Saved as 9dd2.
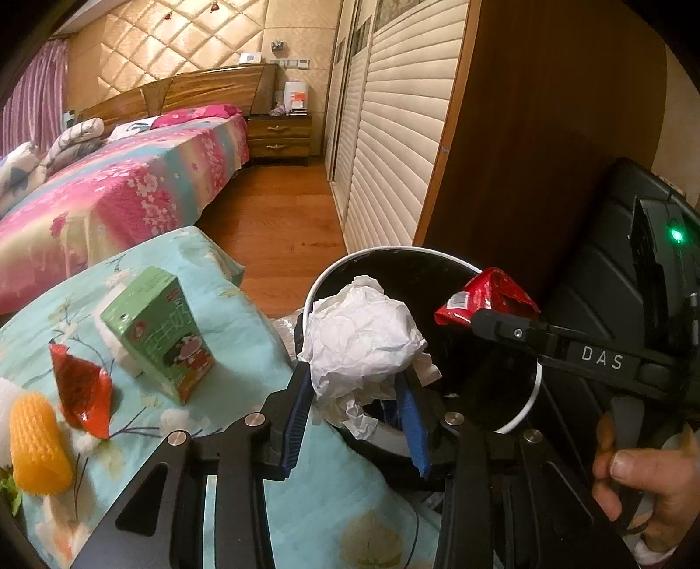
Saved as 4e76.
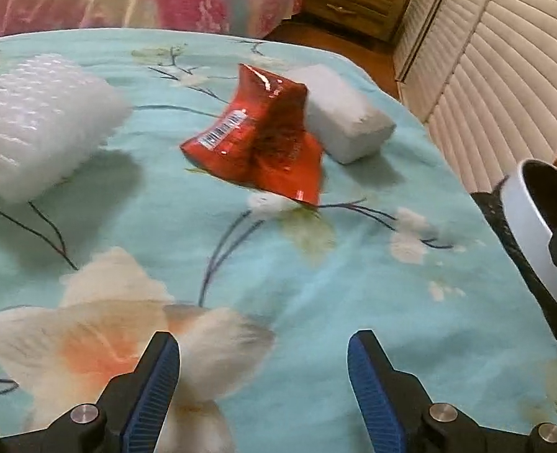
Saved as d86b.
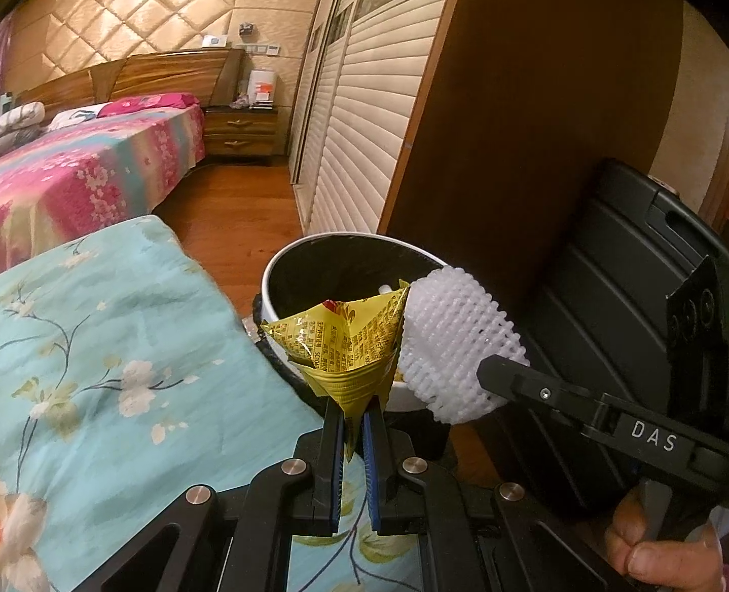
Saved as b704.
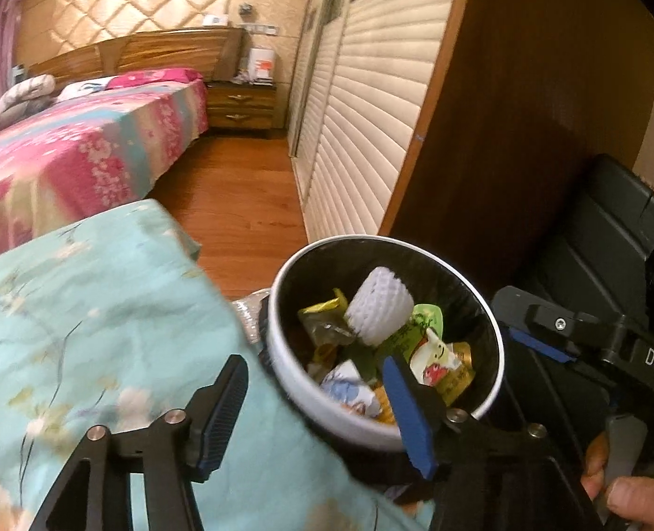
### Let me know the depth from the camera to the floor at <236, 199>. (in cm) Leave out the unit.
125.5

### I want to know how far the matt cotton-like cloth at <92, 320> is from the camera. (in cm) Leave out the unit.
17.7

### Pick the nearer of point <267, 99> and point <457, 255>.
point <457, 255>

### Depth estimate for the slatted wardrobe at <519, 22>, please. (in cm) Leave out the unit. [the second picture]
65.7

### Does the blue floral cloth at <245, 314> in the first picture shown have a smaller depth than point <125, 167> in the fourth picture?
Yes.

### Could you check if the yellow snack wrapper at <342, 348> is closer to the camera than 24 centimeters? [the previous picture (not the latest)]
Yes.

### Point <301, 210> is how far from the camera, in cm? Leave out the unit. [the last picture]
127.7

